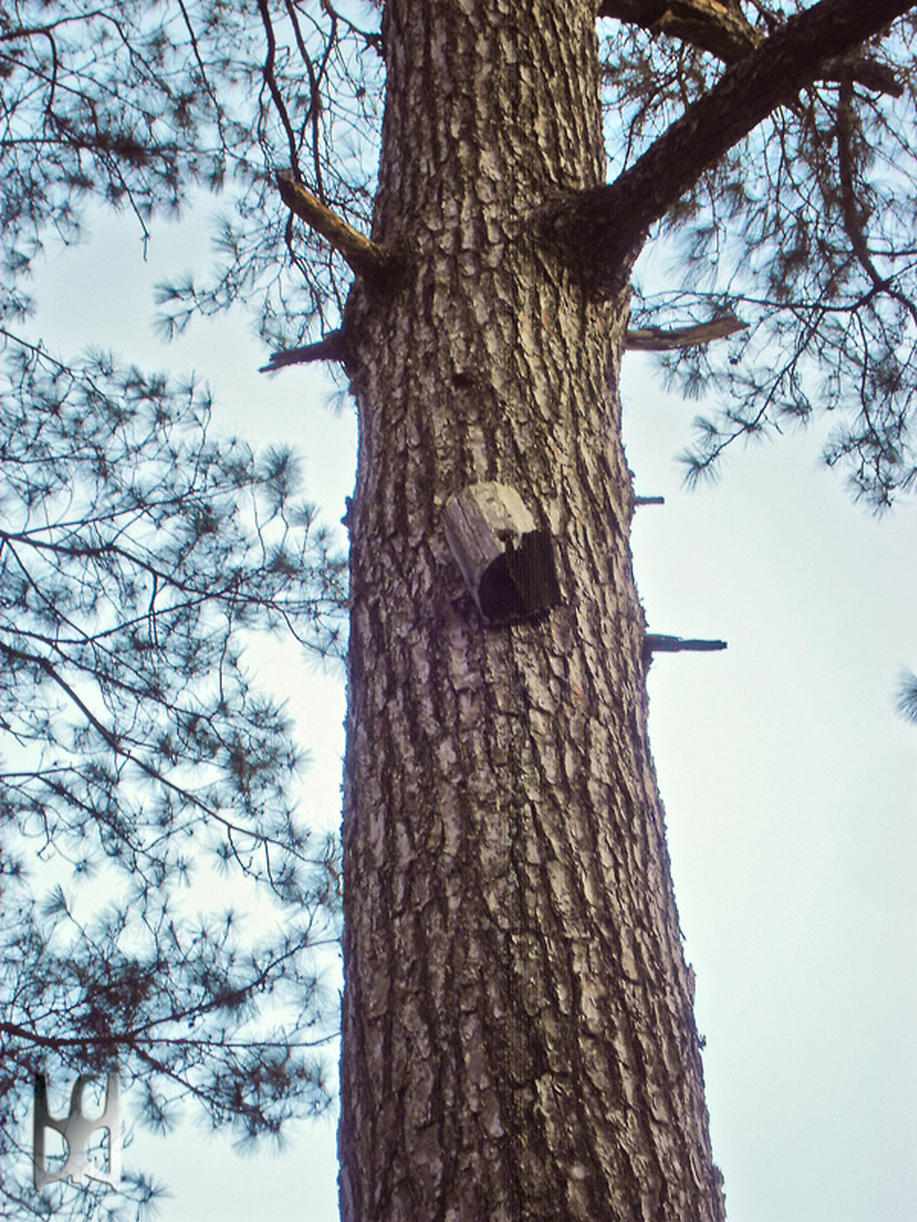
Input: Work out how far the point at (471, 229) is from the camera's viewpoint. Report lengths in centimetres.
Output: about 271.4 cm
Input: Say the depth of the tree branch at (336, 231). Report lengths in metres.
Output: about 2.601 m
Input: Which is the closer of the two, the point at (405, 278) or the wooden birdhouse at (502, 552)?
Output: the wooden birdhouse at (502, 552)
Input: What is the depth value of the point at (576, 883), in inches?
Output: about 83.9 in
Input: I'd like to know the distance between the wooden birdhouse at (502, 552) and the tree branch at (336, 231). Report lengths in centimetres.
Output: about 78.9 cm
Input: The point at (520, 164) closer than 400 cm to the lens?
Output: yep
